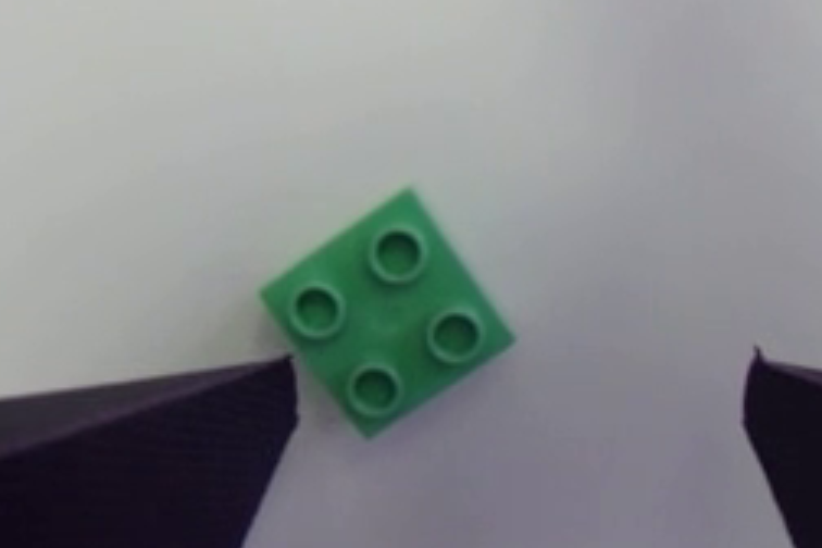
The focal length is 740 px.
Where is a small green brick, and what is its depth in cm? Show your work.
Pixel: (386, 311)
Edges: (332, 239), (438, 391)
Span in pixels = √((438 - 332)² + (391 - 239)²) = 185 px
Real span ≈ 3.0 cm
Distance from the camera = focal length × real span / span in pixels = 740 × 3.0 / 185 = 12.0 cm
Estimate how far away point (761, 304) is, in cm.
14.5
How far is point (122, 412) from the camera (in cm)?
6.8
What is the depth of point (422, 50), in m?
0.14
